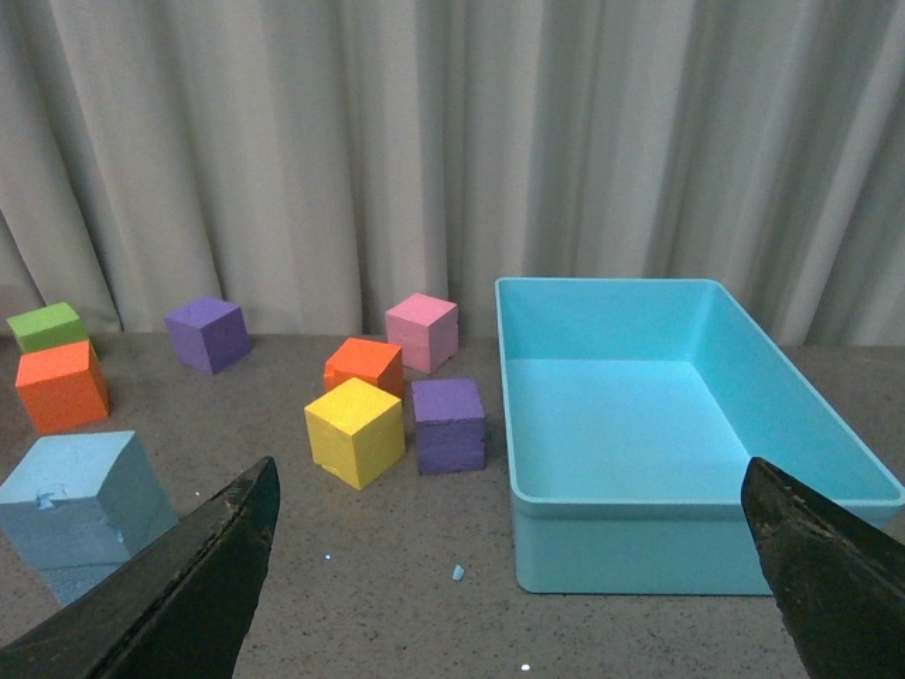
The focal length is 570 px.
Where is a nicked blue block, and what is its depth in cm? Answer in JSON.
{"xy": [82, 501], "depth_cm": 30.7}
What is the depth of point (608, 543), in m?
0.344
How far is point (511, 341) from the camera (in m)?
0.639
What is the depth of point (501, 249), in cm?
68.5
